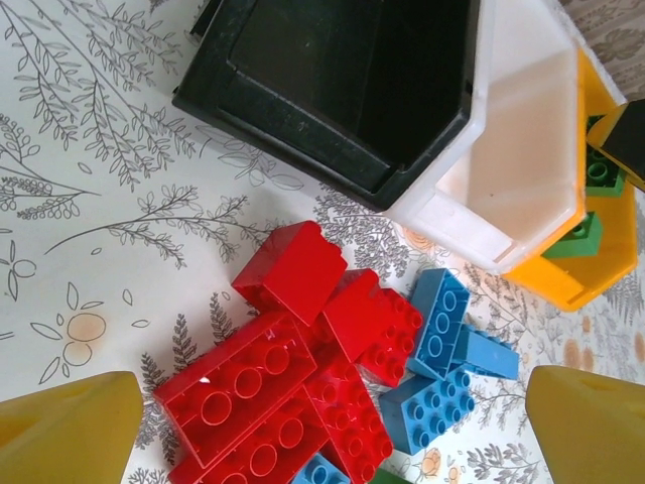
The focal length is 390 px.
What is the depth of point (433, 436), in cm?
23.3
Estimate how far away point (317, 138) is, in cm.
18.2
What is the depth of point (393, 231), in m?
0.262
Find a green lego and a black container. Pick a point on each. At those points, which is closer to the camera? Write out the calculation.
Green lego: at (581, 242), depth ≈ 29.8 cm
Black container: at (353, 90), depth ≈ 25.2 cm
Comparison: 25.2 < 29.8
Answer: black container
